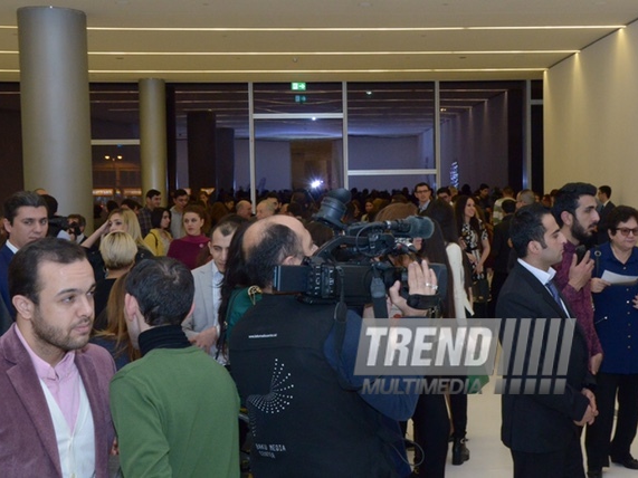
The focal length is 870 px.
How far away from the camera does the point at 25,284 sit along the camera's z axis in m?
2.37

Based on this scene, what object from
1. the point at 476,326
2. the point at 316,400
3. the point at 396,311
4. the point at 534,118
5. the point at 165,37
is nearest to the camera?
the point at 316,400

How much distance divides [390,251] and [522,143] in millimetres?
16038

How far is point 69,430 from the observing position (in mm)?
2310

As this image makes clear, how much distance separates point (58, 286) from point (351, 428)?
0.91 meters

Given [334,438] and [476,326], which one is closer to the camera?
[334,438]

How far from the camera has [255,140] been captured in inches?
716

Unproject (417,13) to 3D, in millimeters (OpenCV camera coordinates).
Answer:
(1236, -2831, 10982)

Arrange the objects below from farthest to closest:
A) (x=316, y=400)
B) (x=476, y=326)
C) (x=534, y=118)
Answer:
(x=534, y=118) > (x=476, y=326) > (x=316, y=400)

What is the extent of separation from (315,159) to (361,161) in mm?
984

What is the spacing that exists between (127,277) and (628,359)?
344 centimetres

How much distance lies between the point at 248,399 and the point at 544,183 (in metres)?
14.5

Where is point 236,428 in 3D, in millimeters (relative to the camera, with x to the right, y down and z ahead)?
(-243, 556, 2565)

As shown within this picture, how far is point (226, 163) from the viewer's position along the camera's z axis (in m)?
18.4

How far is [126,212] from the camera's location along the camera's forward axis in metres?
6.93

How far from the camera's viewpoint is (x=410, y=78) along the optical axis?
57.7 feet

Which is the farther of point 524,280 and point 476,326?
point 476,326

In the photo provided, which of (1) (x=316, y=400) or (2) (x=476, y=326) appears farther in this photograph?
(2) (x=476, y=326)

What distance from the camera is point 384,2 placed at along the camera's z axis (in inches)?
403

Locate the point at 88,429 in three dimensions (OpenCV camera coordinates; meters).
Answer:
(-0.62, 0.51, 2.36)

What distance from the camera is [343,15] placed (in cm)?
1098

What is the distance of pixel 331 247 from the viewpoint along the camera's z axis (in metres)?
2.53

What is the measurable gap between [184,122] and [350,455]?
16.4m
